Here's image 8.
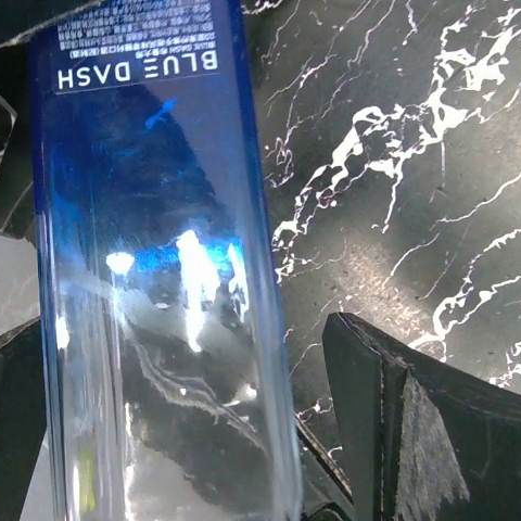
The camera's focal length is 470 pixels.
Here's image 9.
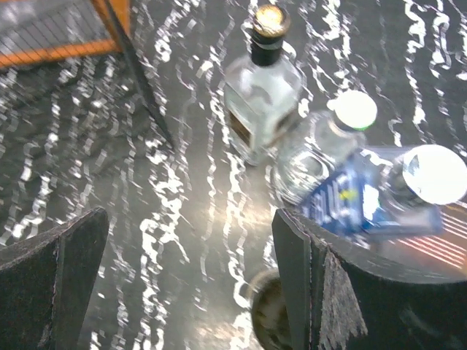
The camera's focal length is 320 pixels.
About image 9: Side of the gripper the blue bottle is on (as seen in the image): right
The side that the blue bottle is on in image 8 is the left.
